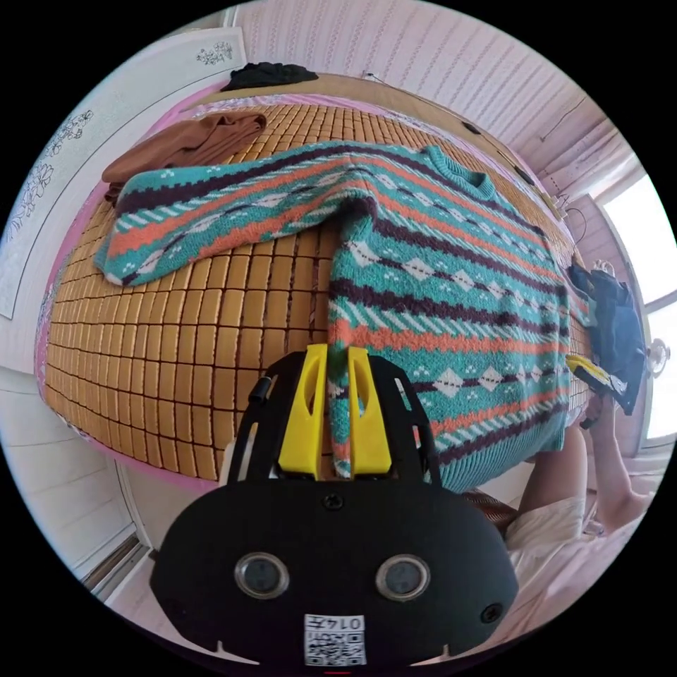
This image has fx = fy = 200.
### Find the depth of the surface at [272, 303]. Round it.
Around 18 cm

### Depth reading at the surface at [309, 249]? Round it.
Around 19 cm

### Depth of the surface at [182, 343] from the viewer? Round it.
Around 16 cm

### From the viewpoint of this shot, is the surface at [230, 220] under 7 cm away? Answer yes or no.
No

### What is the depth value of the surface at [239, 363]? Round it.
Around 17 cm

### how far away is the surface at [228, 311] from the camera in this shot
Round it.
Around 17 cm

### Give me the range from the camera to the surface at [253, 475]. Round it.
Around 5 cm

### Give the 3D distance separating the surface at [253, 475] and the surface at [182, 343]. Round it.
Around 17 cm

